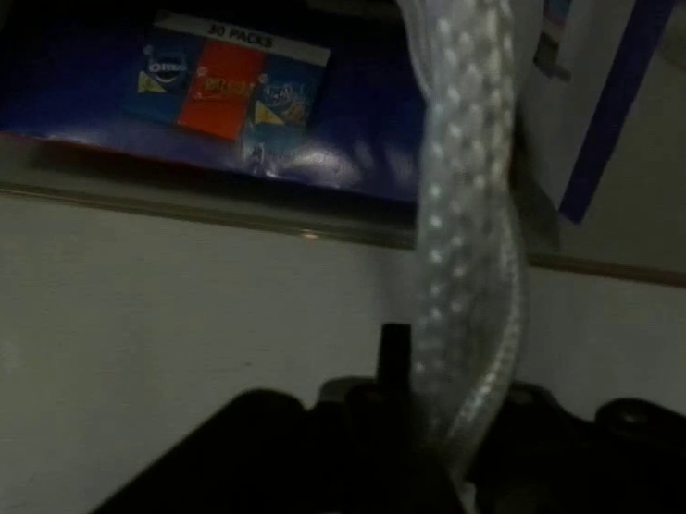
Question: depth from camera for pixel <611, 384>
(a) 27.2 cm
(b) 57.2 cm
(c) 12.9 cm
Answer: (a)

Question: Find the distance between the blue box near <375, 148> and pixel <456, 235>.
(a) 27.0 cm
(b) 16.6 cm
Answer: (b)

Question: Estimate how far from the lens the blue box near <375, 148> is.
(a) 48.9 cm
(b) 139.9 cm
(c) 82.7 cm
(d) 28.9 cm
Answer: (d)

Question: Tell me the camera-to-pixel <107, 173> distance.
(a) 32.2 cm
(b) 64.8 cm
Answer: (a)

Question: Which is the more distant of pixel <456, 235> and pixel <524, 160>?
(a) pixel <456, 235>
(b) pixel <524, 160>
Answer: (b)

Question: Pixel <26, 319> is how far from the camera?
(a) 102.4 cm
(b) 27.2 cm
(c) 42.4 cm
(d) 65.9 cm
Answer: (b)

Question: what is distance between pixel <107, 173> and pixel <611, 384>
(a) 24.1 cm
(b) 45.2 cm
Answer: (a)

